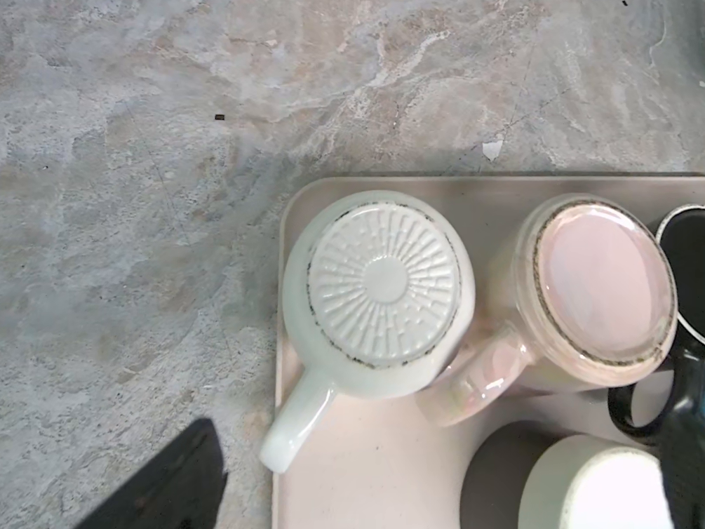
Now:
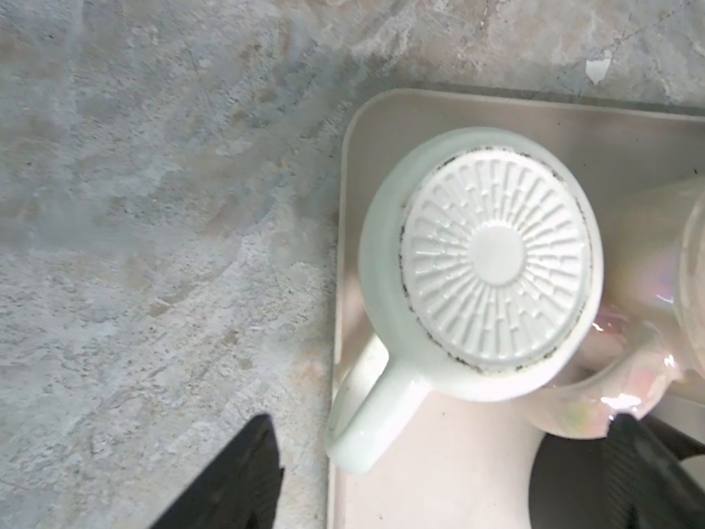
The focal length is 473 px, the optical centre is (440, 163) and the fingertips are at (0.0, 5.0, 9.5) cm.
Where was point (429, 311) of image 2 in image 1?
[332, 324]
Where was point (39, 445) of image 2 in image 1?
[15, 507]
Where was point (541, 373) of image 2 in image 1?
[425, 367]
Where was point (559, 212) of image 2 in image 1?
[433, 244]
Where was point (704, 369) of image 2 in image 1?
[542, 346]
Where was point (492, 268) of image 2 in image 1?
[382, 290]
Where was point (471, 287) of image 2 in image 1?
[365, 305]
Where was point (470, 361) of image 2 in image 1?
[365, 360]
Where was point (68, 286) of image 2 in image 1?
[49, 364]
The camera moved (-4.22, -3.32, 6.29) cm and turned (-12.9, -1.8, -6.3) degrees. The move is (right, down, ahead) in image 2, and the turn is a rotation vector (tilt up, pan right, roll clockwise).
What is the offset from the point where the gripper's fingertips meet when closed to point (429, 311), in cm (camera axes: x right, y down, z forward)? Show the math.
Same point in image 1: (332, 324)
Lens distortion: small
Without the rotation = (332, 324) rotated by (12.9, 1.8, 6.3) degrees = (342, 200)
Parallax in y = 200 - 311 = -111 px
Pixels from centre = 200 - 163 = 37 px
Depth = (focal length · move down - pixels from centre · move ahead) / parallax = (473 · (-3.32) - 37 · 6.29) / (-111) = (-1570.36 - 232.73) / (-111) = -1803.09 / (-111) = 16.2 cm
Right of the camera ≈ -0.4 cm
Down from the camera ≈ 4.8 cm
From the fingertips = (right, down, depth) - fingertips = (-0.4, 4.8, 16.2) - (0.0, 5.0, 9.5) = (-0.4, -0.2, 6.7) cm
Would closing now pinch that exact spot? no
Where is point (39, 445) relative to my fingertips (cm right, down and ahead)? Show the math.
Same point in image 1: (15, 507)
Lens distortion: small
Without the rotation = (15, 507) rotated by (12.9, 1.8, 6.3) degrees = (61, 320)
Parallax in y = 320 - 445 = -125 px
Pixels from centre = 320 - 163 = 157 px
Depth = (focal length · move down - pixels from centre · move ahead) / parallax = (473 · (-3.32) - 157 · 6.29) / (-125) = (-1570.36 - 987.53) / (-125) = -2557.89 / (-125) = 20.5 cm
Right of the camera ≈ -17.5 cm
Down from the camera ≈ 11.5 cm
From the fingertips = (right, down, depth) - fingertips = (-17.5, 11.5, 20.5) - (0.0, 5.0, 9.5) = (-17.5, 6.5, 11.0) cm
Would closing now pinch that exact spot? no
